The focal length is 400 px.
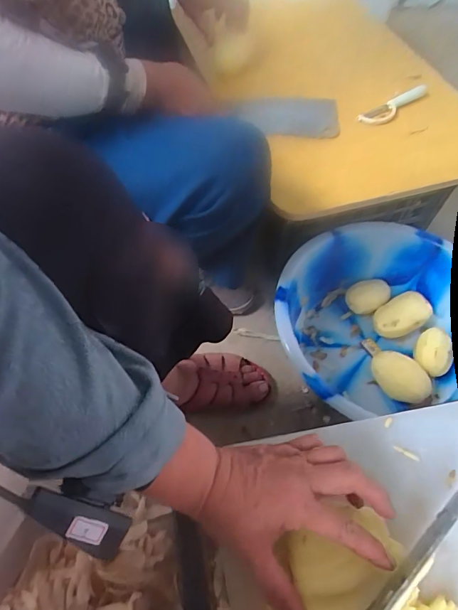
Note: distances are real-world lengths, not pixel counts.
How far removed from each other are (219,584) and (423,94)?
0.776 metres

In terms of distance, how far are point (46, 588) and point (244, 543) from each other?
35.4cm

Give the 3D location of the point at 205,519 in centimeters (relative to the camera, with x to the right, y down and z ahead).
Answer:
(-1.8, 16.0, 30.1)

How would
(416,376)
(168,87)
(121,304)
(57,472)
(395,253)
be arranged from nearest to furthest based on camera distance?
(57,472), (121,304), (168,87), (416,376), (395,253)

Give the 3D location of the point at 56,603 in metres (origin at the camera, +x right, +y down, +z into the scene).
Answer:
(-0.209, 0.362, 0.486)

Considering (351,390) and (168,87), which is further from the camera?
(351,390)

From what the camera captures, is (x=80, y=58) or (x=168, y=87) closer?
(x=80, y=58)

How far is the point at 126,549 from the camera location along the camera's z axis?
1.778ft

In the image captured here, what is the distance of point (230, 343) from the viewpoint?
72.8 cm

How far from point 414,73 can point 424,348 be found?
0.477 metres

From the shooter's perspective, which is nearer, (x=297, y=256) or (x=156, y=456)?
(x=156, y=456)

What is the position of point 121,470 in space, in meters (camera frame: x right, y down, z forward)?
(-0.065, 0.100, 0.243)

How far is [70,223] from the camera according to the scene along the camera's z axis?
1.230 ft

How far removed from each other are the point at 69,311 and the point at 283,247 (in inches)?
21.24

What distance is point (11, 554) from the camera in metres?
0.514

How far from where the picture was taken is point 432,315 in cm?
74.5

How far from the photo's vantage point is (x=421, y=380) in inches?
26.12

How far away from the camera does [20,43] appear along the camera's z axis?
35.9cm

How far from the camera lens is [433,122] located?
2.129ft

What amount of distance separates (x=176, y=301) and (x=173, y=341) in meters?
0.063

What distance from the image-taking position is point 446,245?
716 mm

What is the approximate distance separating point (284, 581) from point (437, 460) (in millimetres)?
182

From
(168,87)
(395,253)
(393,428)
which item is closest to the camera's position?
(393,428)
